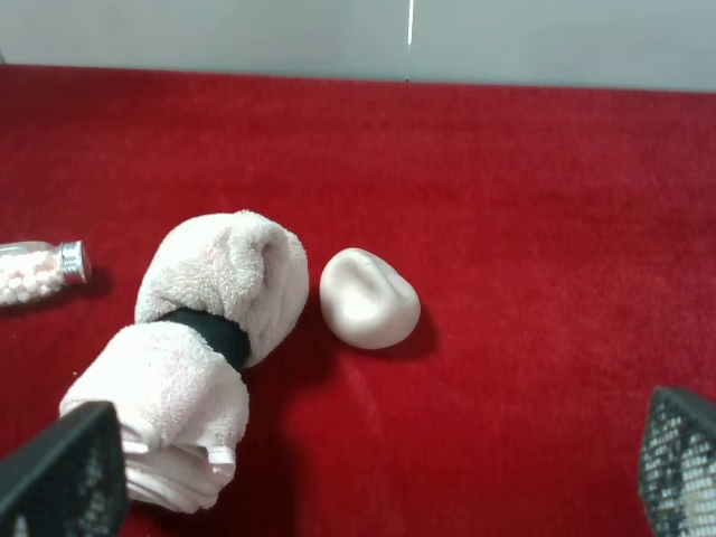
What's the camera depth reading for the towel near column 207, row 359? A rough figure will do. 14 in
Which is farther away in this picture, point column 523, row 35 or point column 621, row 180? point column 523, row 35
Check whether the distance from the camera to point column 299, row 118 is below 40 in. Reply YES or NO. YES
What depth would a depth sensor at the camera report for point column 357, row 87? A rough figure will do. 26 in
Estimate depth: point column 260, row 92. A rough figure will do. 26 in
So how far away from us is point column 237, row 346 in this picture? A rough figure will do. 16 in
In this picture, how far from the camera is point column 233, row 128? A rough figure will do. 24 in
